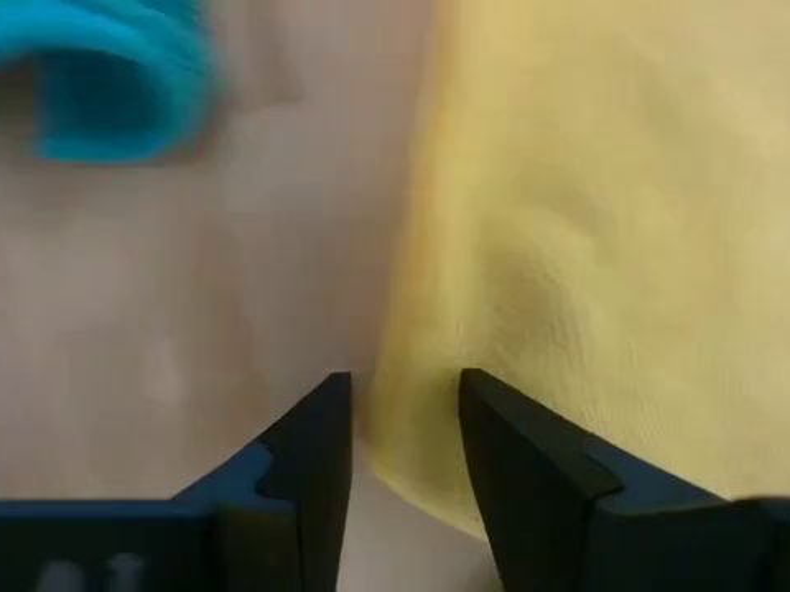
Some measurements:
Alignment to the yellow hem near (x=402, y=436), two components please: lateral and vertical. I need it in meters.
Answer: left by 0.001m, then down by 0.006m
